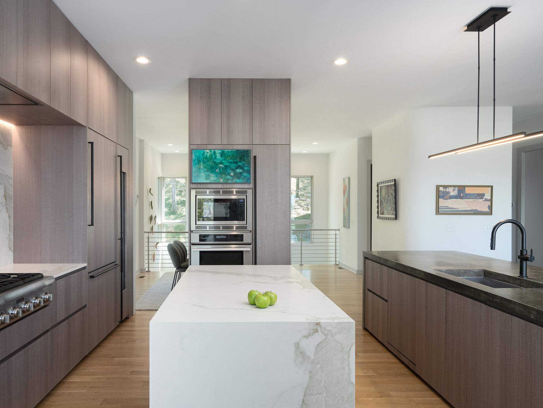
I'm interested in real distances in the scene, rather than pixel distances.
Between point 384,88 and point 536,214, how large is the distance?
3806 mm

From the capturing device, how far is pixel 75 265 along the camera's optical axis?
9.27 ft

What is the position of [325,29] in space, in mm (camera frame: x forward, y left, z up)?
(2916, -424, 1374)

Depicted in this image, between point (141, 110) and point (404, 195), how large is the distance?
401 centimetres

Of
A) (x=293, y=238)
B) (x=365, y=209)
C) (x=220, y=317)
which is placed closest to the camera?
(x=220, y=317)

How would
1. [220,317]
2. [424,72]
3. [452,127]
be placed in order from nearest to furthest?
1. [220,317]
2. [424,72]
3. [452,127]

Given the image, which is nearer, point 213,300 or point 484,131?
point 213,300

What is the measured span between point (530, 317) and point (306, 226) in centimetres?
809

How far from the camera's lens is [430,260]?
130 inches

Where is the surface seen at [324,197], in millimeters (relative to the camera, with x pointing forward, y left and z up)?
(9765, -1384, 168)

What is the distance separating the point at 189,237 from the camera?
12.8ft

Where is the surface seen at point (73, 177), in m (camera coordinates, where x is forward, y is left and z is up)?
(2.88, 1.63, 0.21)

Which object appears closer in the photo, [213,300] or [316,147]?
[213,300]

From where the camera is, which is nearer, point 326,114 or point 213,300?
point 213,300

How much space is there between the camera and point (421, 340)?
279 cm

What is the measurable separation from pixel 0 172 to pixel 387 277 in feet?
11.1

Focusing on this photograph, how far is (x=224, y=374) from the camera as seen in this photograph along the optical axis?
150 centimetres

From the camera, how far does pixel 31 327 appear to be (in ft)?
6.95

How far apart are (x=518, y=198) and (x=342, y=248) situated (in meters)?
3.52

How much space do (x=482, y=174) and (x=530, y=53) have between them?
7.03ft

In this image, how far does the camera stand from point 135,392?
8.22ft

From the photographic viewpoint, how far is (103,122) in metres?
3.34

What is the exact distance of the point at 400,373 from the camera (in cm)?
295
